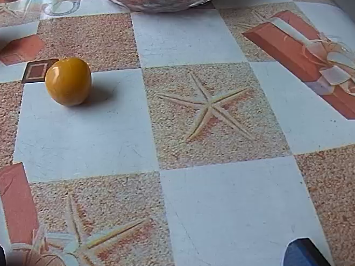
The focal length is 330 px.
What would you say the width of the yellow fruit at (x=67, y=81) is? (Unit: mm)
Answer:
The estimated width of the yellow fruit at (x=67, y=81) is 22 mm.
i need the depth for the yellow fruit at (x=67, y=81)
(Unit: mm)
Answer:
Seen from the camera, the yellow fruit at (x=67, y=81) lies at a depth of 144 mm.
